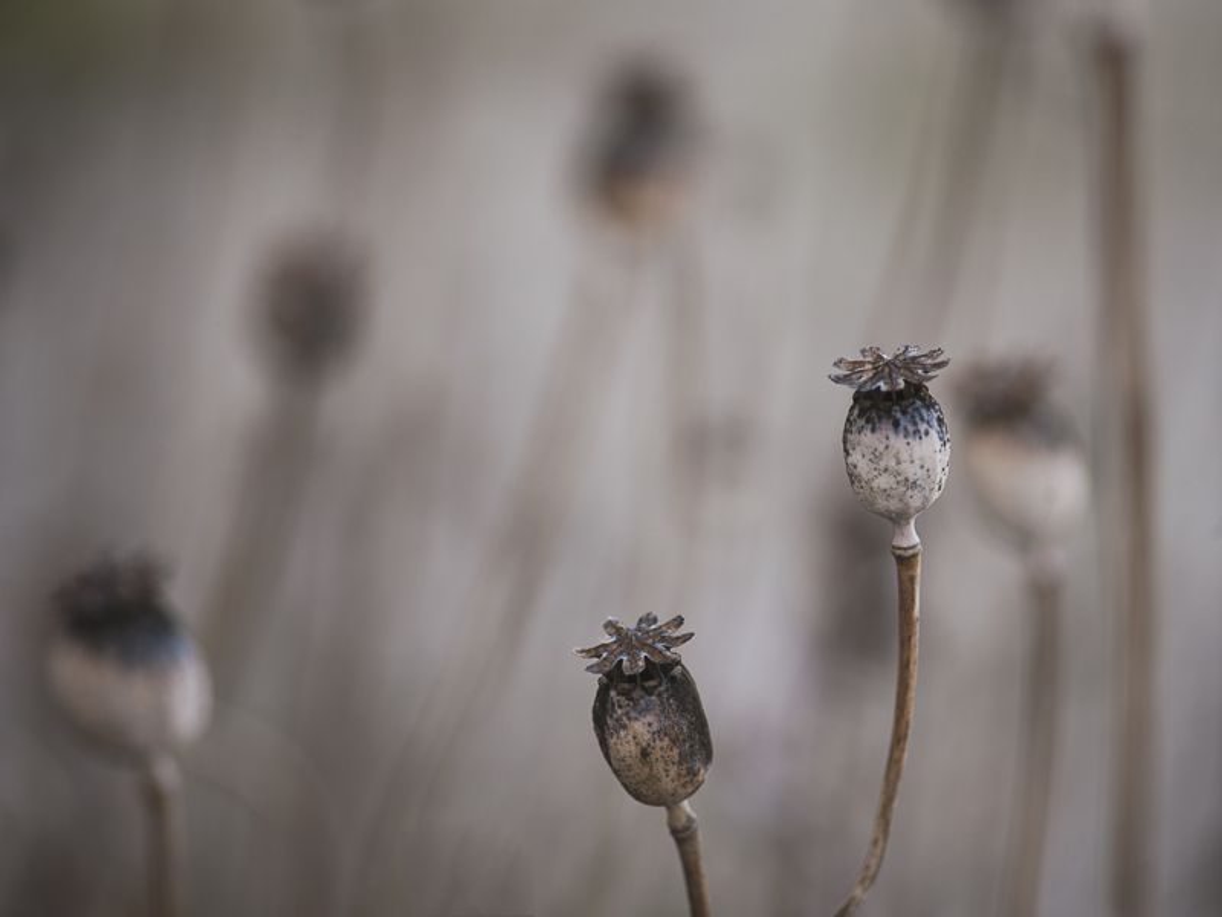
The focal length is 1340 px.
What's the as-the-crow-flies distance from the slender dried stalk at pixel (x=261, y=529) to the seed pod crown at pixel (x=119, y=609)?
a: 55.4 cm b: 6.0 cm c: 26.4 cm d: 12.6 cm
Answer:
d
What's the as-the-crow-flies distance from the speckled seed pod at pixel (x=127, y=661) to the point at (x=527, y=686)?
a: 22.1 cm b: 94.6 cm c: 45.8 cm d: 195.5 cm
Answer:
a
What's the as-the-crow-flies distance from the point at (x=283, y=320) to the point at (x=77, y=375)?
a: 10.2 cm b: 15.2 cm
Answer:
b
